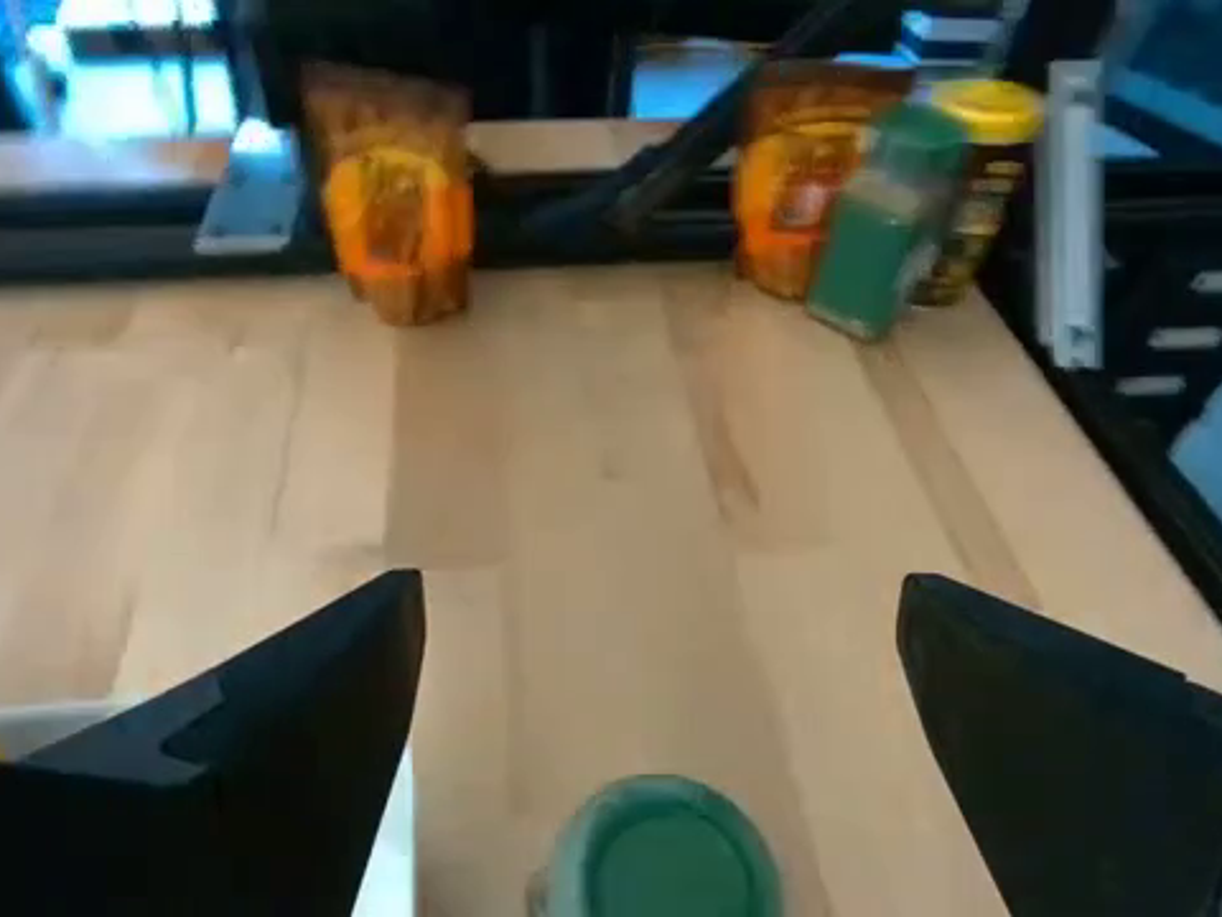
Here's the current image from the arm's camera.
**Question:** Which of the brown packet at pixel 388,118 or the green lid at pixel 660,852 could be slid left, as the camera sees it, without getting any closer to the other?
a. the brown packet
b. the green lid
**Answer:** a

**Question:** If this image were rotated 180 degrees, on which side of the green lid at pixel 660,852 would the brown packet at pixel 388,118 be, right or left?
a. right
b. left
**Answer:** a

